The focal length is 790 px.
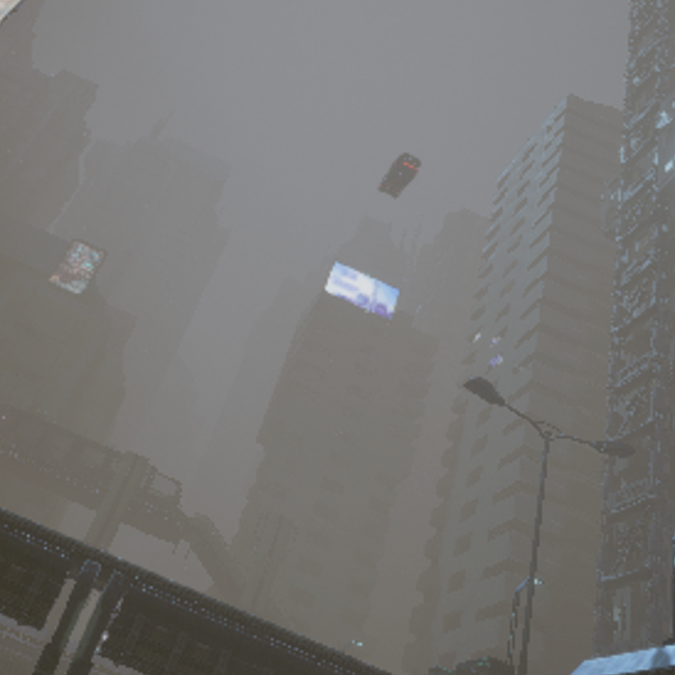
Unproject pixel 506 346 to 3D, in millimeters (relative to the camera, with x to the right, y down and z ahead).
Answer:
(16205, -78, 78625)

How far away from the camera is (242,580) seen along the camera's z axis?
242 feet

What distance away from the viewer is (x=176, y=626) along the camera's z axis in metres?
25.0

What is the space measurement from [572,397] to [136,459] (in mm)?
38267

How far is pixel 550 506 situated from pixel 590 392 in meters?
10.8

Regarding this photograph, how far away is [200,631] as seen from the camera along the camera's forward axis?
24.9 metres

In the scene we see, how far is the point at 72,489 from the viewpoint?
7231 centimetres

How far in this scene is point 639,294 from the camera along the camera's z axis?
52.3 meters

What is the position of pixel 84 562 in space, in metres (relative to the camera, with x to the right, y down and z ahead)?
(-7.63, 6.40, 25.02)

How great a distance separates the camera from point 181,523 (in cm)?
7362

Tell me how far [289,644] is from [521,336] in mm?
53625

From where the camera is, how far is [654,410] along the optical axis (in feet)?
152

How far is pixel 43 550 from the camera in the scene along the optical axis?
24025 mm

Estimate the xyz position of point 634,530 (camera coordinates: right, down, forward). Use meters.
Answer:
(15.45, 9.45, 44.70)

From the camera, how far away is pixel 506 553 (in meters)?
63.0
